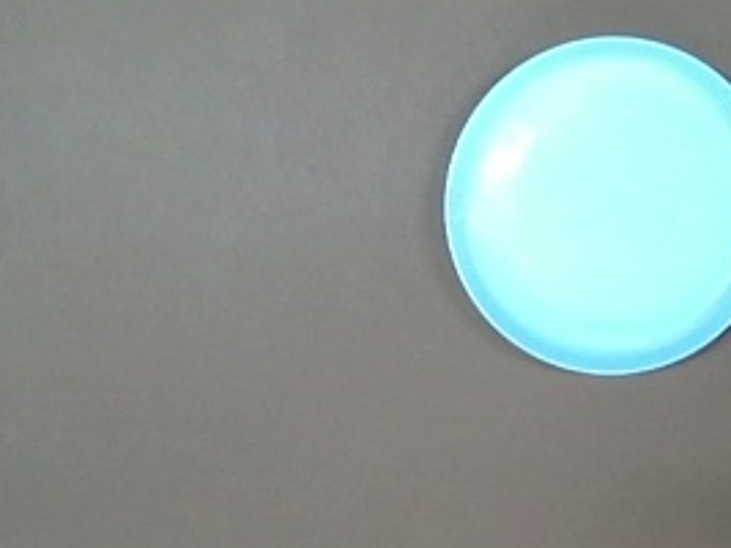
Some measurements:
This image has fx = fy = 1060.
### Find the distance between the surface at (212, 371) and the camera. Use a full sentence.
The distance between the lens and the surface at (212, 371) is 65.7 centimetres.

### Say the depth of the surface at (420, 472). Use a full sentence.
The surface at (420, 472) has a depth from the camera of 63.2 centimetres.

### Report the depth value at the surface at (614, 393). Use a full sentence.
Looking through the camera, the surface at (614, 393) is about 60.3 centimetres away.

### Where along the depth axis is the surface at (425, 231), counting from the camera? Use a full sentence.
The surface at (425, 231) is at a depth of 62.4 centimetres.

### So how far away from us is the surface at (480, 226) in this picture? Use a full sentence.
The camera is separated from the surface at (480, 226) by 60.7 centimetres.

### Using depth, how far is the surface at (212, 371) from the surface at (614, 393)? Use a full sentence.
The estimated distance from the surface at (614, 393) to the surface at (212, 371) is 24.0 centimetres.

